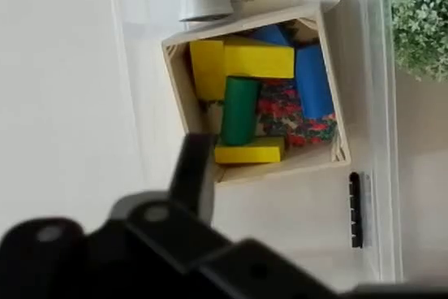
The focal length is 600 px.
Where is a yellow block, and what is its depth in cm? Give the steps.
Position in the image: (256, 59)
Edges: (225, 55), (294, 59)
Apparent size = sqrt((294 - 225)^2 + (59 - 55)^2) = 69 px
True size: about 5.9 cm
Distance from the camera = focal length * true size / apparent size = 600 * 5.9 / 69 = 51.3 cm
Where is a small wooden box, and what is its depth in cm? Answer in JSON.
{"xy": [313, 157], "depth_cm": 51.8}
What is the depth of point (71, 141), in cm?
58.5
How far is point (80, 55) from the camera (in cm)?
56.3
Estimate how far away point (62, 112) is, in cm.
57.8
